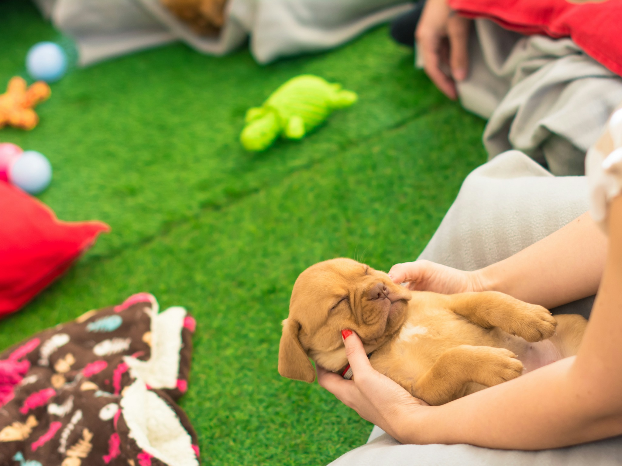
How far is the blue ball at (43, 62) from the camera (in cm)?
400.4
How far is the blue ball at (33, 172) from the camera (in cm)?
323.0
